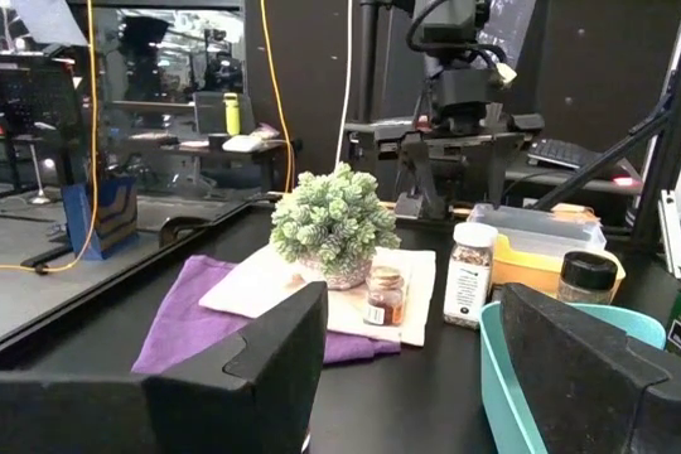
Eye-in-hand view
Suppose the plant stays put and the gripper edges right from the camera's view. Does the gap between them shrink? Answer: no
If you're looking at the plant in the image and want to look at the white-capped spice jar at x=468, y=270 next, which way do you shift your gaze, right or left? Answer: right
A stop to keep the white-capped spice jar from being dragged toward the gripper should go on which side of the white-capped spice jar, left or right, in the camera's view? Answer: left
